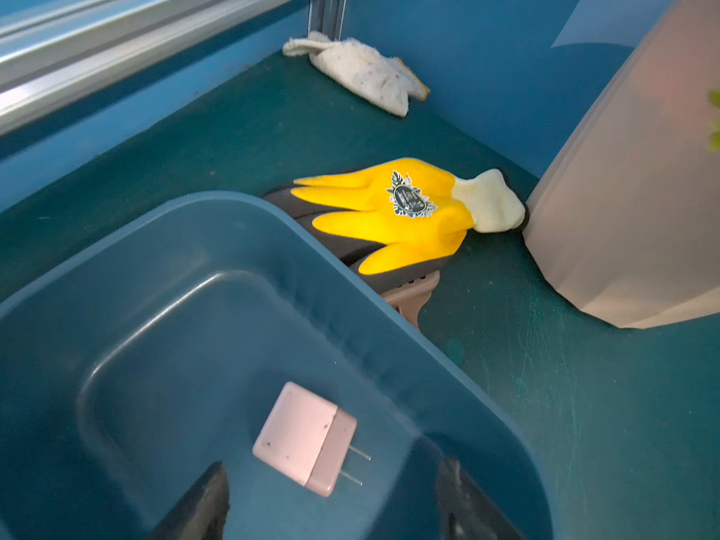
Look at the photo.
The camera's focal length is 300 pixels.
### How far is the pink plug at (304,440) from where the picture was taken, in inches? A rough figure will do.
around 6 in

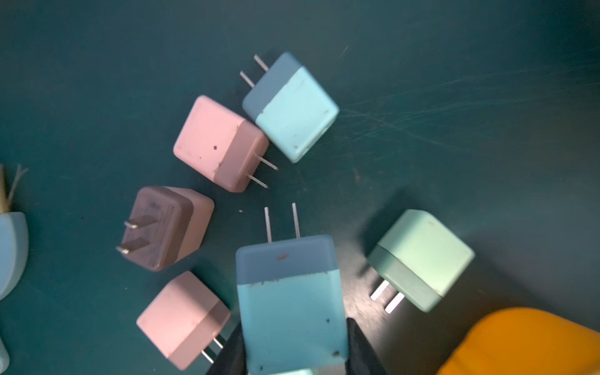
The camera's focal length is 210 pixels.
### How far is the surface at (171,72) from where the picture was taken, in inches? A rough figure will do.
around 6 in

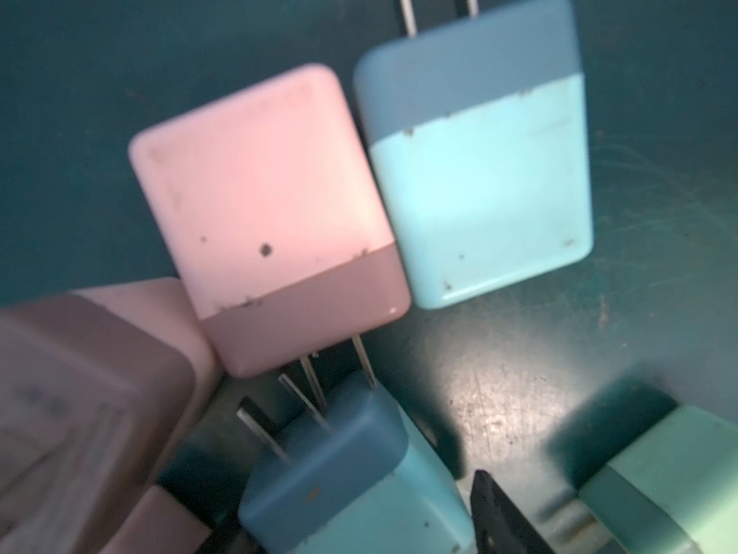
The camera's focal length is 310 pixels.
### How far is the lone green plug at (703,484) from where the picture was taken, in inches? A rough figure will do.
around 3 in

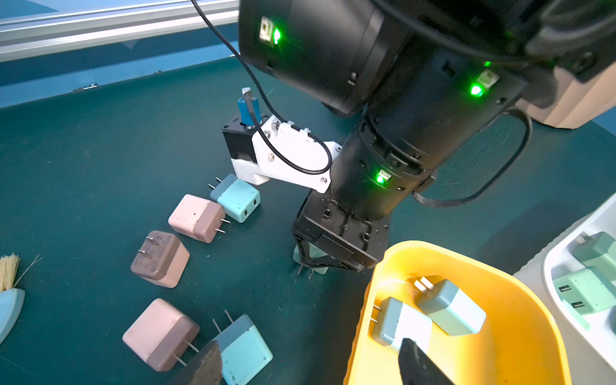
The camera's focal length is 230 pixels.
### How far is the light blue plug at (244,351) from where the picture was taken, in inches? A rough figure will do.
around 7 in

